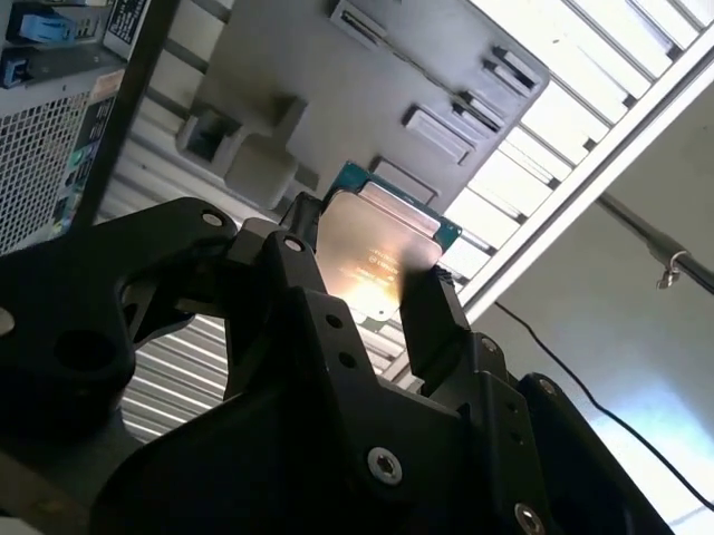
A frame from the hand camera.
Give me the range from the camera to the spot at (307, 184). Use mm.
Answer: about 367 millimeters
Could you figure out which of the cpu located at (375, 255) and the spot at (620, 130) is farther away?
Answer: the spot at (620, 130)
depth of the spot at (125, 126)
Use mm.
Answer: about 332 millimeters
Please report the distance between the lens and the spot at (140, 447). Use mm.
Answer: about 61 millimeters
